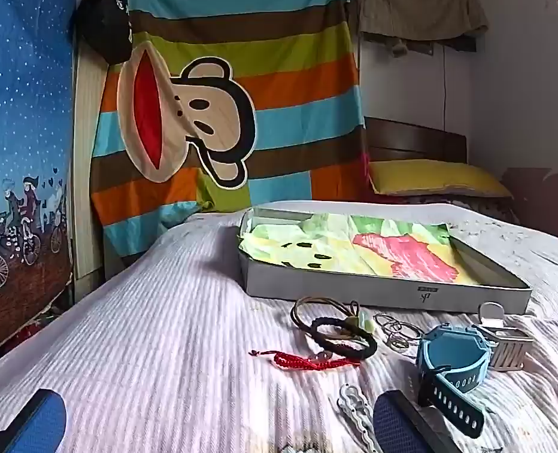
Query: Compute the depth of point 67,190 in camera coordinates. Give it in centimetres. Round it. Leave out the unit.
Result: 125
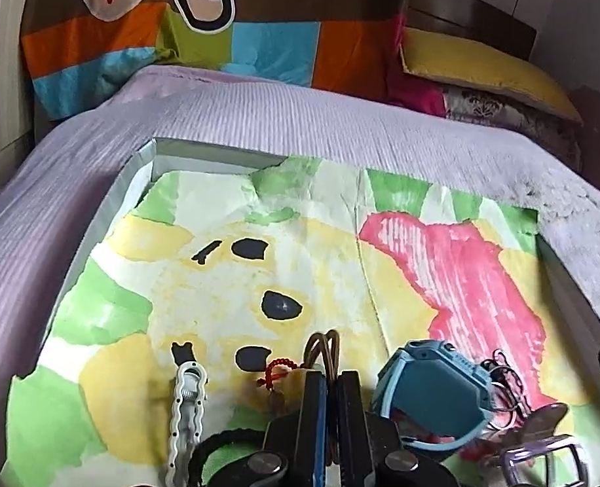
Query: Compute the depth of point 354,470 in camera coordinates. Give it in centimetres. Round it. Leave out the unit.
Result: 7
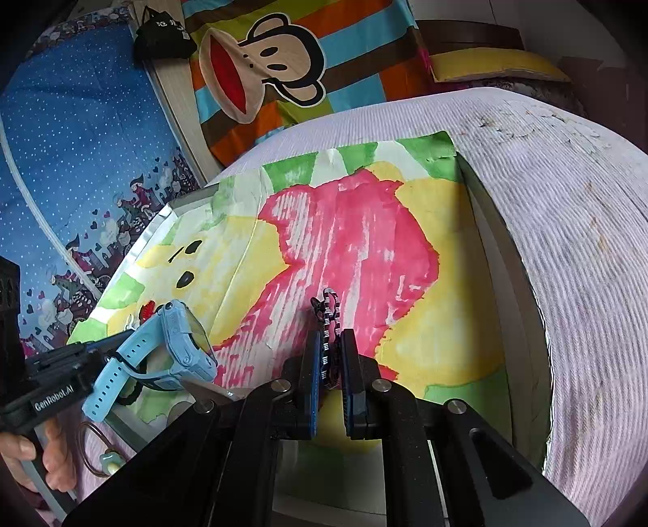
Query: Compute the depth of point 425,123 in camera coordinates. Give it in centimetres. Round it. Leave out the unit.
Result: 26
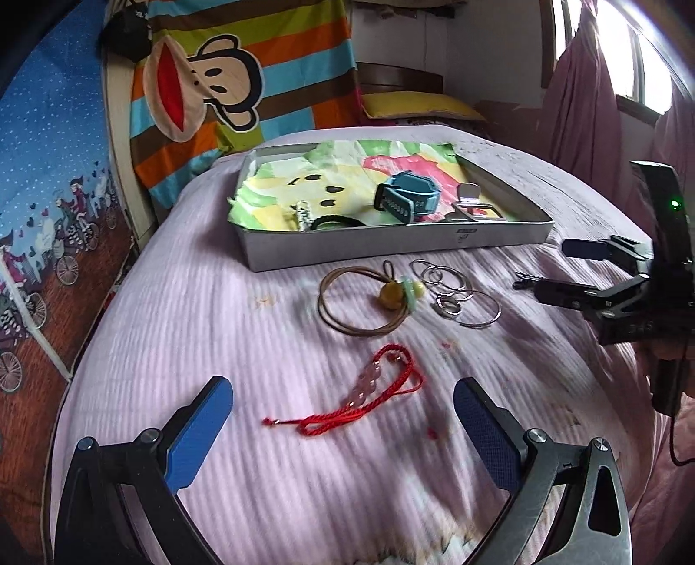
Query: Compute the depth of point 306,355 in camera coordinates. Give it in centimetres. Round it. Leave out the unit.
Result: 13
